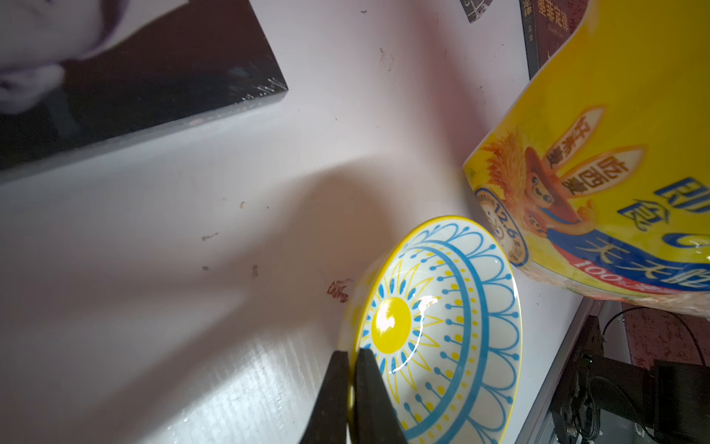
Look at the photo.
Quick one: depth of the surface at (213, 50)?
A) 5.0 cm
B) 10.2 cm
B) 10.2 cm
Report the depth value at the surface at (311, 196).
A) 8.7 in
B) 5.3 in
B) 5.3 in
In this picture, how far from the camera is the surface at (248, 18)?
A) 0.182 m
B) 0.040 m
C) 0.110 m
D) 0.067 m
C) 0.110 m
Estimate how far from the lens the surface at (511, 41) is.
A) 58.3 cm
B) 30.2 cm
B) 30.2 cm
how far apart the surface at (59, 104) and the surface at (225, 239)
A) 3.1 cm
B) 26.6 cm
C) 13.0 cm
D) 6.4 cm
D) 6.4 cm
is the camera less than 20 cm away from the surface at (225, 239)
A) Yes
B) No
A) Yes
